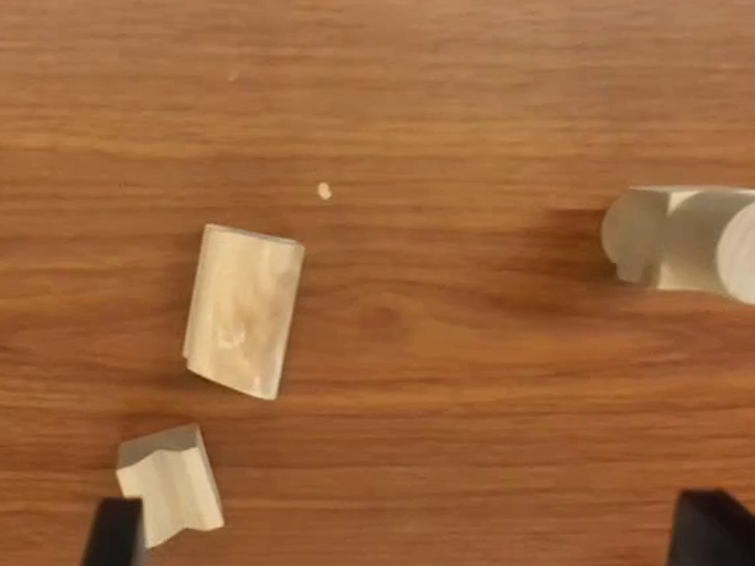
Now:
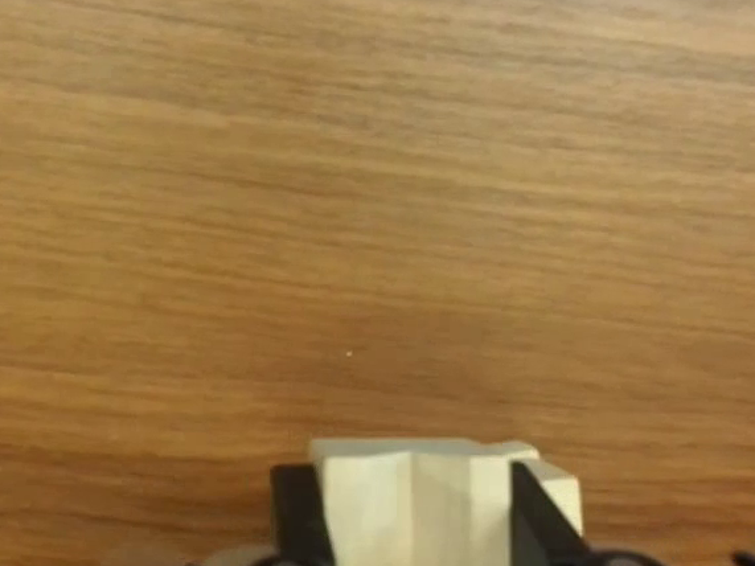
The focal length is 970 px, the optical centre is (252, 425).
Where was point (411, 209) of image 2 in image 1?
[620, 520]
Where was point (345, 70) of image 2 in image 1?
[576, 446]
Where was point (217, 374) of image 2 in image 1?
out of view
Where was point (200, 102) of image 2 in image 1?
[485, 476]
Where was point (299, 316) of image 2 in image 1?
out of view
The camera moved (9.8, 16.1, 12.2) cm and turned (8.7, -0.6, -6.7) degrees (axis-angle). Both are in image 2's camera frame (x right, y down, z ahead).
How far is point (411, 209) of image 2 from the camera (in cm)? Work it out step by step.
Same point in image 1: (620, 520)
Lens distortion: small
With the camera's turn undone = (620, 520) rotated by (-8.7, 0.6, 6.7) degrees = (620, 718)
Disparity in y = 718 - 209 = 509 px
Pixels from centre = 718 - 425 = 293 px
Depth = (focal length * move down - pixels from centre * move ahead) / disparity = (970 * 16.1 - 293 * 12.2) / 509 = (15617 - 3574.6) / 509 = 12042.4 / 509 = 23.7 cm
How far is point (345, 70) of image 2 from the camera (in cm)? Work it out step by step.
Same point in image 1: (576, 446)
Lens distortion: small
With the camera's turn undone = (576, 446) rotated by (-8.7, 0.6, 6.7) degrees = (580, 634)
Disparity in y = 634 - 70 = 564 px
Pixels from centre = 634 - 425 = 209 px
Depth = (focal length * move down - pixels from centre * move ahead) / disparity = (970 * 16.1 - 209 * 12.2) / 564 = (15617 - 2549.8) / 564 = 13067.2 / 564 = 23.2 cm
